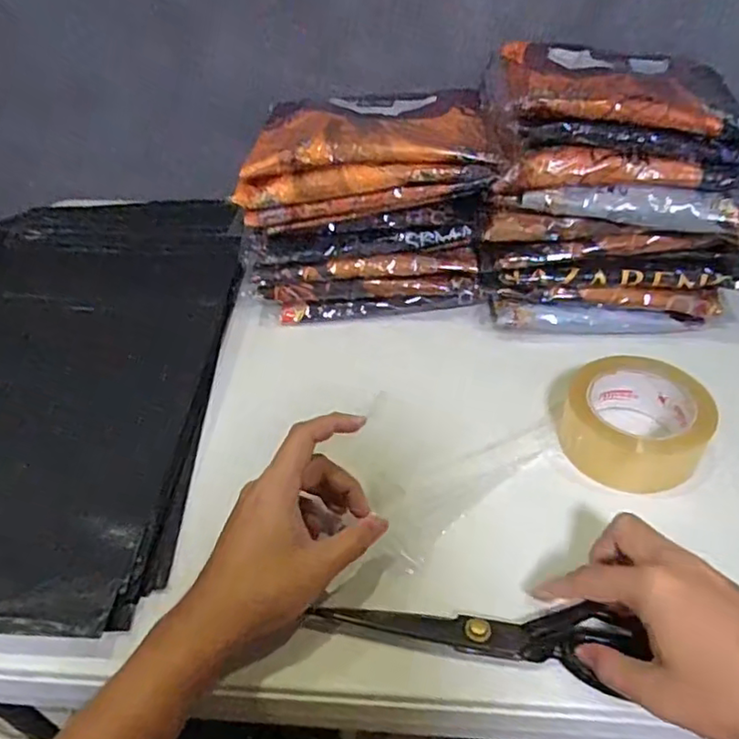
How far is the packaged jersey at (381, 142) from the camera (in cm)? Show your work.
Endpoints: (236, 184), (495, 147)
True size ≈ 26.5 cm
Size in the image = √((495 - 236)² + (184 - 147)²) = 262 px
Focal length ≈ 610 px
Depth = focal length × true size / size in the image = 610 × 26.5 / 262 = 61.7 cm
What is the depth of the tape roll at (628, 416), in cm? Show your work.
Endpoints: (557, 424), (717, 424)
True size ≈ 13.0 cm
Size in the image = 717 - 557 = 160 px
Depth = focal length × true size / size in the image = 610 × 13.0 / 160 = 49.6 cm
